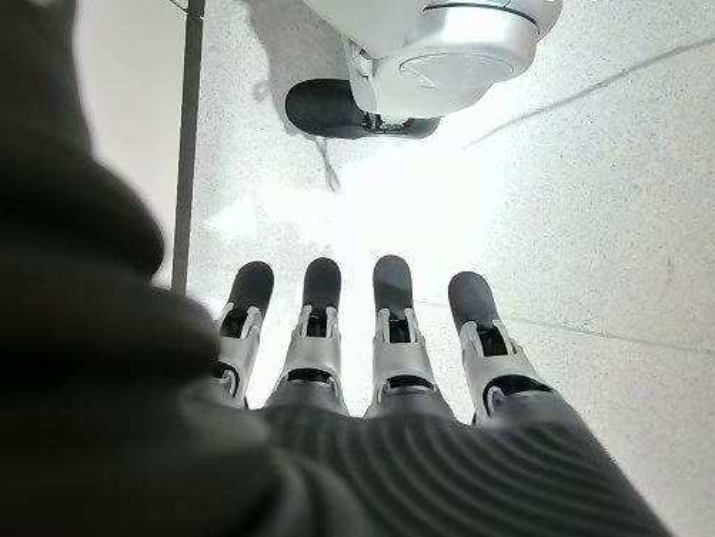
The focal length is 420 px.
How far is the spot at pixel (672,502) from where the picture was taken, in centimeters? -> 56.6
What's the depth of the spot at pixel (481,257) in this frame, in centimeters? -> 53.1
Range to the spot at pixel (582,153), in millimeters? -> 499
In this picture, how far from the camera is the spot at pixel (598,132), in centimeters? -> 49.4
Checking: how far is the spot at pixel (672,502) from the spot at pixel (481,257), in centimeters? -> 40.1
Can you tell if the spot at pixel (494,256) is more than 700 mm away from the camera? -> no
